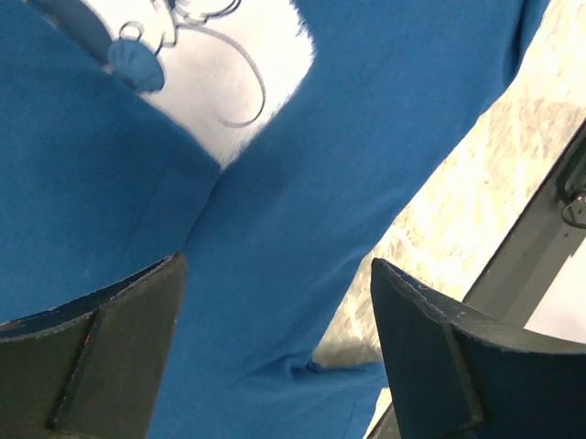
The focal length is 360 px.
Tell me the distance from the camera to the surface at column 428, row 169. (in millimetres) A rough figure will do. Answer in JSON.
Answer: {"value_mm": 261}
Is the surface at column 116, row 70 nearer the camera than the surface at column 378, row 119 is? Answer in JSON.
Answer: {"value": true}
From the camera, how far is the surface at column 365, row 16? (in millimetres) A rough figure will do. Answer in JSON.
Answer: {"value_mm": 206}
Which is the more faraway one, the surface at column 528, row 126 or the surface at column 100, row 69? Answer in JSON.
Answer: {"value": "surface at column 528, row 126"}
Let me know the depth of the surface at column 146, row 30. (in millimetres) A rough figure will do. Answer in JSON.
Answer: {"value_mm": 153}
